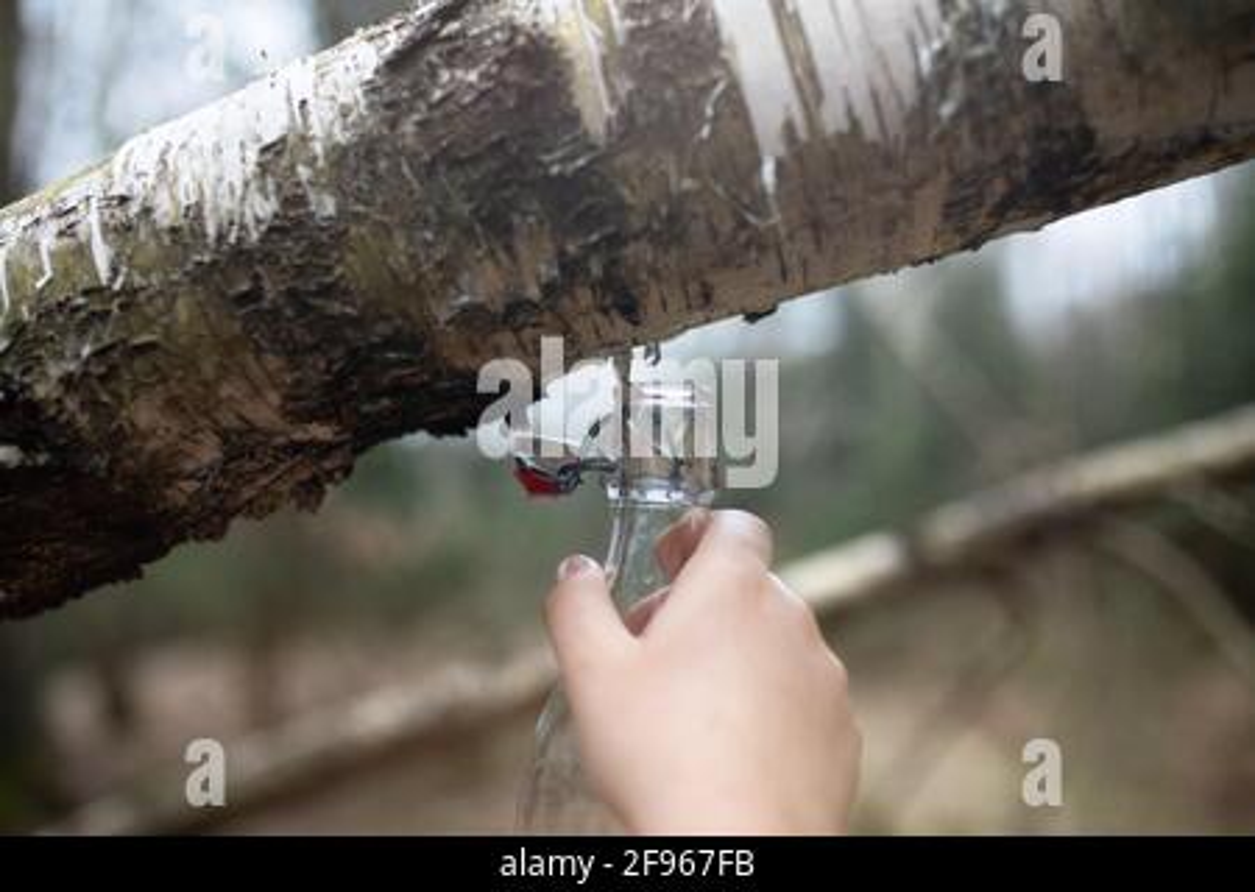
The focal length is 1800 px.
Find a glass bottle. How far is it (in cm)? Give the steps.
Location: (631, 578)
Edge pixels: (548, 829), (687, 383)
Span in the image = sqrt((687 - 548)^2 + (829 - 383)^2) = 467 px
Real span: about 12.3 cm
Depth = focal length * real span / span in the image = 1800 * 12.3 / 467 = 47.4 cm
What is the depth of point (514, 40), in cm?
41.4
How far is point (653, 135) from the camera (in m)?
0.409
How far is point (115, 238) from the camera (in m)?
0.445
